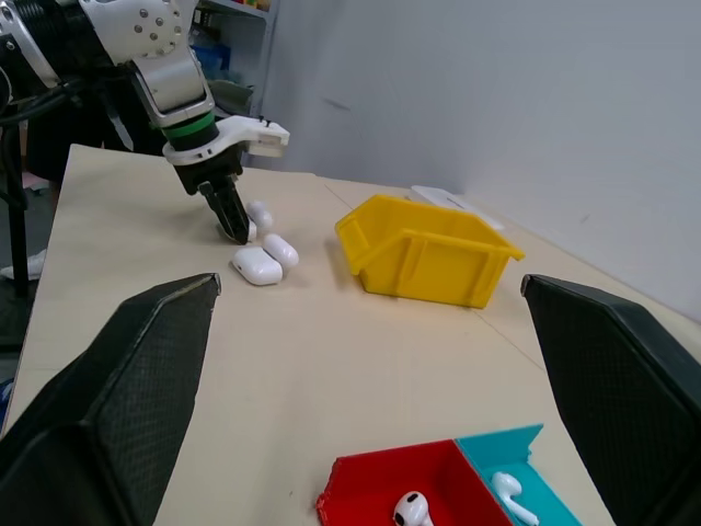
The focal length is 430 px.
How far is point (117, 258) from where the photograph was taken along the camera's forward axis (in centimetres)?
37.3

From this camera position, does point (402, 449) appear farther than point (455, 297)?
No

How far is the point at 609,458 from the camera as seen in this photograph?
0.226 ft

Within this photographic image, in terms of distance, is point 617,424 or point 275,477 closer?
point 617,424

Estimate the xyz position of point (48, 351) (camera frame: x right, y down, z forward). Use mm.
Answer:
(-181, 55, 261)

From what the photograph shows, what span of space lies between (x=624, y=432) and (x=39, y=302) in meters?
0.34

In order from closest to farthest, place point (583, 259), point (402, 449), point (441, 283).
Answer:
point (402, 449)
point (441, 283)
point (583, 259)

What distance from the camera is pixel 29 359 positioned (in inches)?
9.77

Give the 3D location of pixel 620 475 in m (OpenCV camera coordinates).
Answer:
(0.043, 0.033, 0.066)

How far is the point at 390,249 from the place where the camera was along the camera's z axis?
1.371 feet

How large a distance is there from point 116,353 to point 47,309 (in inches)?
11.38

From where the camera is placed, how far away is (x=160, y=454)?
0.222 feet

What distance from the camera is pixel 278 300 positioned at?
389mm

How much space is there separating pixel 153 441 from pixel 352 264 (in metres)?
0.36

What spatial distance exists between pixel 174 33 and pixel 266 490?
0.33m

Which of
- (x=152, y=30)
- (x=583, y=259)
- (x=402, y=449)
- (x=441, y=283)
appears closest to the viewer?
(x=402, y=449)

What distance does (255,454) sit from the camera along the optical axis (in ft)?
0.79

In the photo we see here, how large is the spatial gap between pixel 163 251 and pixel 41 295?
4.53 inches

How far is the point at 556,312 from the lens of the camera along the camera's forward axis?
3.40 inches

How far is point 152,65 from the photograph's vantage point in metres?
0.34

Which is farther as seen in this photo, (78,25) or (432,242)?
(432,242)

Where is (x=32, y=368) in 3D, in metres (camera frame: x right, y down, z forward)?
(-0.179, 0.061, 0.244)

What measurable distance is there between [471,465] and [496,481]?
0.03 meters
